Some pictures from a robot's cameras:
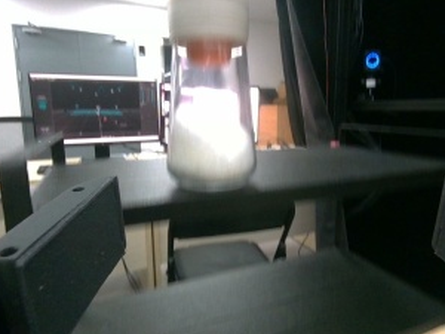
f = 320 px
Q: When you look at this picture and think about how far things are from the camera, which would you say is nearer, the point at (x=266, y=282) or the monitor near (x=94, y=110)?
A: the point at (x=266, y=282)
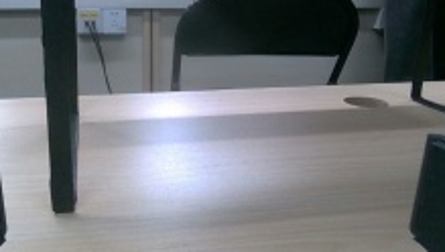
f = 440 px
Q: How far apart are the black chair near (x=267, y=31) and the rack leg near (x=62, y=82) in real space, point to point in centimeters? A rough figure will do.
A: 85 centimeters
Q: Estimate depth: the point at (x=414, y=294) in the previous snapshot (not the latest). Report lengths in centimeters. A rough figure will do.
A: 37 centimeters
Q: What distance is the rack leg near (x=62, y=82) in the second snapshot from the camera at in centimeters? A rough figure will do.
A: 22 centimeters
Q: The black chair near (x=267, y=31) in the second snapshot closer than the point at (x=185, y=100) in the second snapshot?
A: no
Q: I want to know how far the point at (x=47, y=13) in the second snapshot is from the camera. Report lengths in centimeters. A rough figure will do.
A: 21 centimeters
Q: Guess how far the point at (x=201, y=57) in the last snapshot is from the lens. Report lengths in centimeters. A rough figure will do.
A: 149 centimeters
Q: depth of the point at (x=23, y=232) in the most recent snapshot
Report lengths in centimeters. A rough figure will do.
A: 23 centimeters
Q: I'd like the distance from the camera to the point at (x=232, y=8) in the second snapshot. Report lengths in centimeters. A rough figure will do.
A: 97 centimeters
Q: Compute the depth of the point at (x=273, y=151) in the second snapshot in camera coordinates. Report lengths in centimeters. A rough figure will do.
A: 37 centimeters
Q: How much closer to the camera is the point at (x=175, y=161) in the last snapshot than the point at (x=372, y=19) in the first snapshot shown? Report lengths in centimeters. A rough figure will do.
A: 109 centimeters
